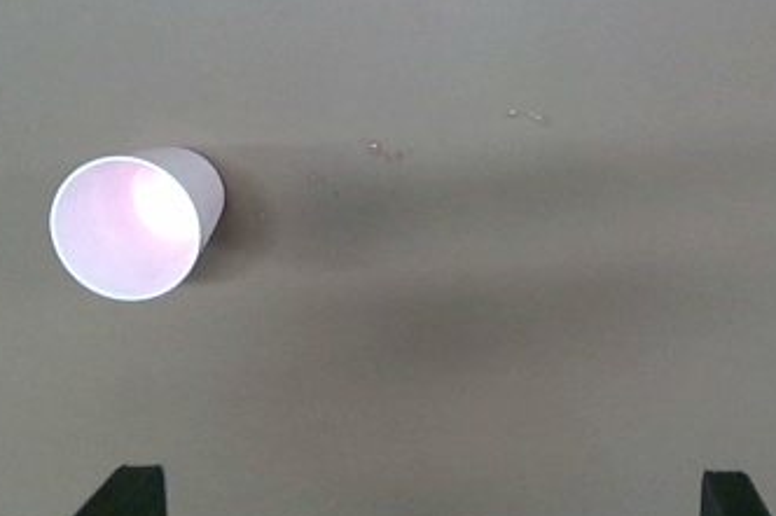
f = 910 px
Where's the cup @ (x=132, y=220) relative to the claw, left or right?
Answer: left
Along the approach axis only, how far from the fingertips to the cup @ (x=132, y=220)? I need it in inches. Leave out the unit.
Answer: 13.9
